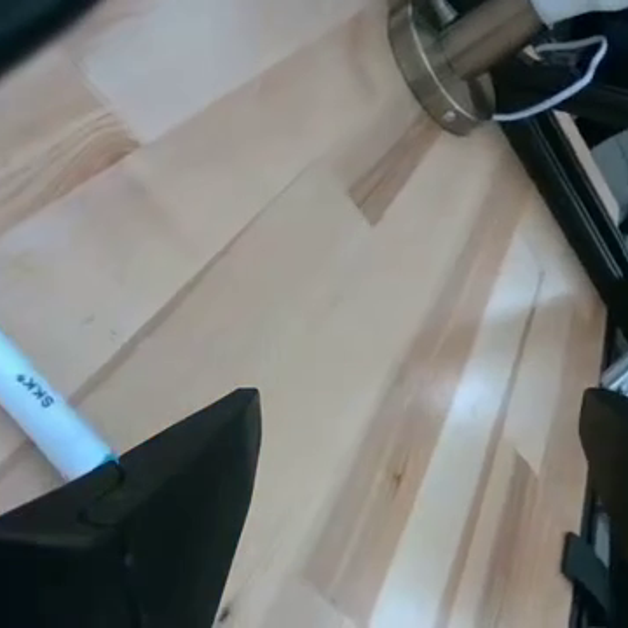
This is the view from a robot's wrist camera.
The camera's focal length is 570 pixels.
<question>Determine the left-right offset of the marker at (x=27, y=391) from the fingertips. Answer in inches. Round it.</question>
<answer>left by 4 in</answer>
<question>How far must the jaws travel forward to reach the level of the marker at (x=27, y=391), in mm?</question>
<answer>29 mm</answer>
